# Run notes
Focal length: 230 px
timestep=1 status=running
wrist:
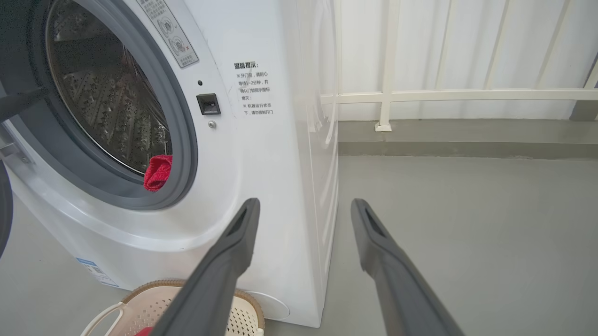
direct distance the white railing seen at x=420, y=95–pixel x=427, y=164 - 35.1 centimeters
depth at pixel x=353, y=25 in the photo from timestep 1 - 111.1 centimeters
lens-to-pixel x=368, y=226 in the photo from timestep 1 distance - 8.9 centimeters
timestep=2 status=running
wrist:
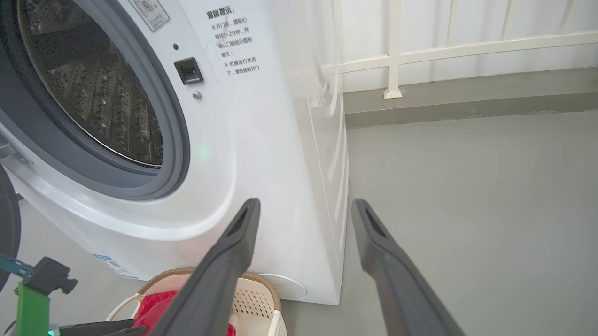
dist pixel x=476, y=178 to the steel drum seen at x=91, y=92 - 111.4 centimeters
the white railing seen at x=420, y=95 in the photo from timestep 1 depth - 113.3 centimeters
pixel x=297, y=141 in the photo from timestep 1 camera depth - 25.0 centimeters
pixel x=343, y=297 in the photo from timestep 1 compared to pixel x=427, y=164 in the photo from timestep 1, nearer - pixel x=343, y=297 in the photo from timestep 1
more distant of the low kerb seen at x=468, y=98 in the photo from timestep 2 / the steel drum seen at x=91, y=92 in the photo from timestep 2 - the low kerb
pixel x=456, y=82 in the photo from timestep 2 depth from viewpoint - 114.0 centimeters
